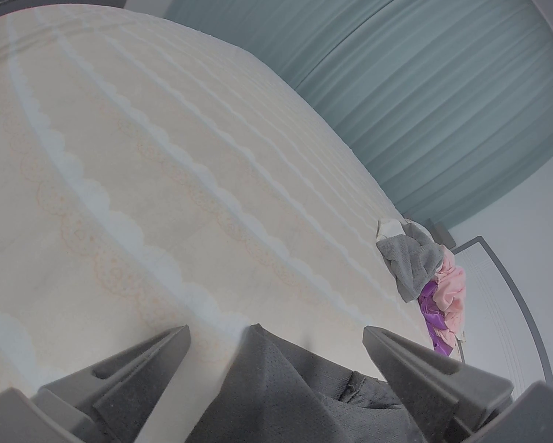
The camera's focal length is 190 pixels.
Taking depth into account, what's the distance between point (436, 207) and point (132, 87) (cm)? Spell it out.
one hundred eighty-six centimetres
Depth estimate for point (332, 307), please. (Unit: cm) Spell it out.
sixteen centimetres
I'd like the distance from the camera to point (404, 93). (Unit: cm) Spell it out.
one hundred one centimetres
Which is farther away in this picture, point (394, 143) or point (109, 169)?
point (394, 143)
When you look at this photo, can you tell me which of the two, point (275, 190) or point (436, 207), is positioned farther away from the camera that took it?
point (436, 207)
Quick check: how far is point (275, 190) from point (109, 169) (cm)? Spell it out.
fifteen centimetres
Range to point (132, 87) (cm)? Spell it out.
fourteen centimetres
